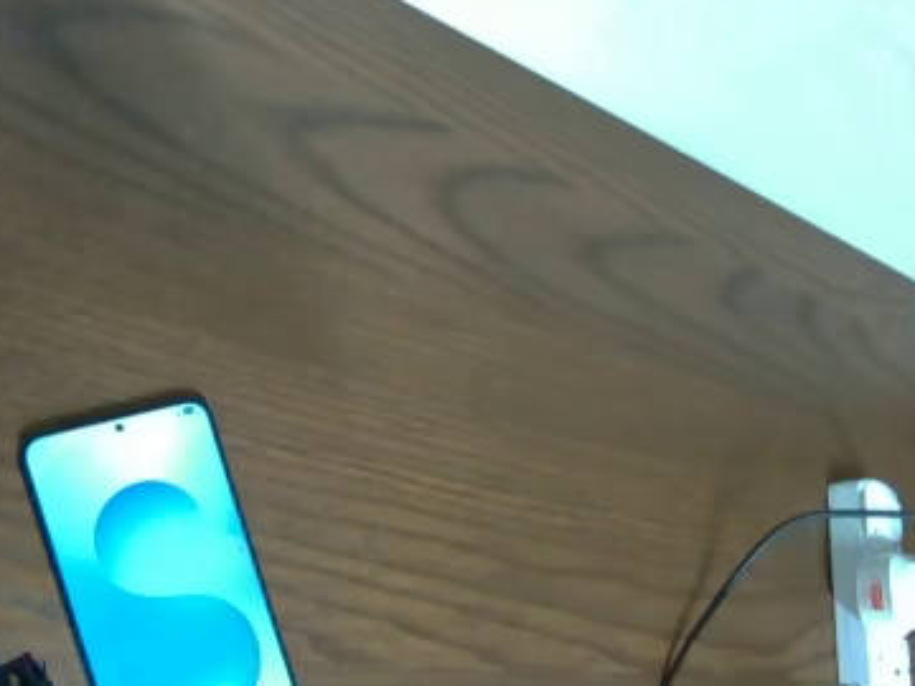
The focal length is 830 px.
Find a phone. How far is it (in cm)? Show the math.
Position in the image: (138, 514)
Endpoints: (78, 636), (263, 579)
Apparent span = √((263 - 78)² + (636 - 579)²) = 194 px
True span ≈ 7.2 cm
Depth = focal length · true span / apparent span = 830 · 7.2 / 194 = 30.8 cm
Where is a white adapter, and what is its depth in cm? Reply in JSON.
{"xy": [890, 603], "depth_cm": 53.6}
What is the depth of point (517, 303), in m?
0.459
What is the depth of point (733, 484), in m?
0.542
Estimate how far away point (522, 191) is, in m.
0.475
